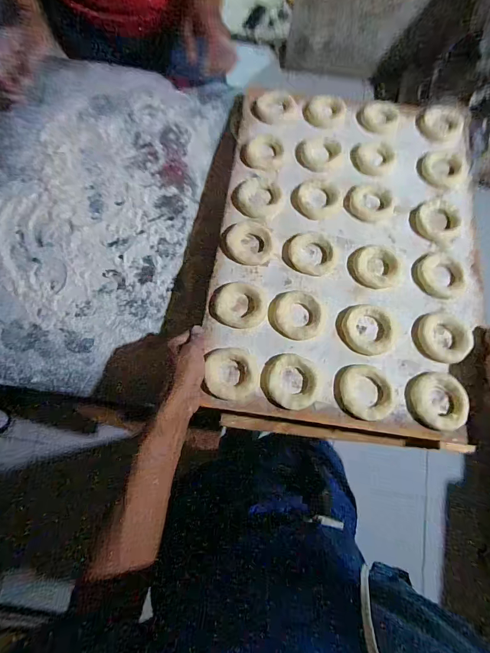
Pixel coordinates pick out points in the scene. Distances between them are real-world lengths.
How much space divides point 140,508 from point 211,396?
0.153 m

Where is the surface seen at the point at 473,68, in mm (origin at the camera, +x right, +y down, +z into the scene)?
(847, -957, 1275)

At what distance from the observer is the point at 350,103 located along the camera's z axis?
2.077 feet

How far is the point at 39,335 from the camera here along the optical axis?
57.0cm

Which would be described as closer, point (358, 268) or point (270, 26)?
point (358, 268)

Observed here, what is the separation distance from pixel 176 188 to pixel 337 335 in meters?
0.399

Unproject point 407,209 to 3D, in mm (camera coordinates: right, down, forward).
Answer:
(268, -193, 570)

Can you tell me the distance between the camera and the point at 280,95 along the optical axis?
25.18 inches

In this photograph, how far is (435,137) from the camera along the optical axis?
0.630m

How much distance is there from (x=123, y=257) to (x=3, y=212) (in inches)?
9.03

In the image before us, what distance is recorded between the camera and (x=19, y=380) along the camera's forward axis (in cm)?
55.9

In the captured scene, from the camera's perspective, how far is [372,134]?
614 millimetres

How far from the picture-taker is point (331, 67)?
1.676 metres

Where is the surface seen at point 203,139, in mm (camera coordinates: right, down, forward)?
(-79, -357, 657)

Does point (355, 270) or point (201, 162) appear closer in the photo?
point (355, 270)

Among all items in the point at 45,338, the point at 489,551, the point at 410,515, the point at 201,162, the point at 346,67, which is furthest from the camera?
the point at 346,67

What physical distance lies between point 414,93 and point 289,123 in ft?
4.393

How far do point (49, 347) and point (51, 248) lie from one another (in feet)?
0.572

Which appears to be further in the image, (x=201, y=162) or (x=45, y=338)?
(x=201, y=162)

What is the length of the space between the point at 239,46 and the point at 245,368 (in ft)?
5.988

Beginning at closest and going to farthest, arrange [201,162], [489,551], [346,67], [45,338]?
[489,551] < [45,338] < [201,162] < [346,67]

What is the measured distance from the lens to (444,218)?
0.565m

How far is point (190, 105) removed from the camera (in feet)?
2.190
